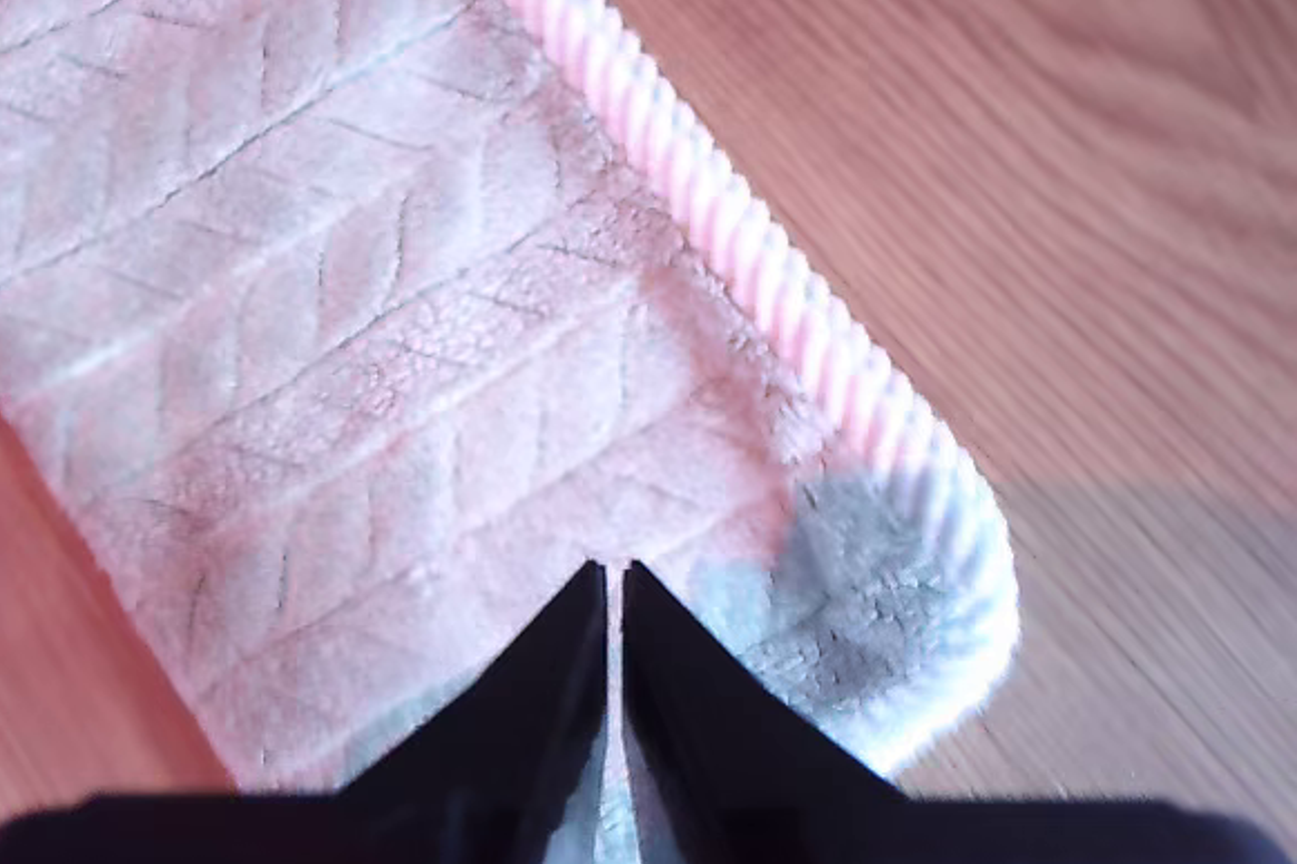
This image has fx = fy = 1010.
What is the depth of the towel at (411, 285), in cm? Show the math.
Real size ≈ 13.5 cm
Opposite edges: (85, 537), (659, 96)
Apparent size = √((659 - 85)² + (537 - 96)²) = 724 px
Distance from the camera = focal length × real size / apparent size = 1010 × 13.5 / 724 = 18.8 cm
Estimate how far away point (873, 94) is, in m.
0.195
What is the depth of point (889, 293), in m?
0.190
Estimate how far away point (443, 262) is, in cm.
18.5
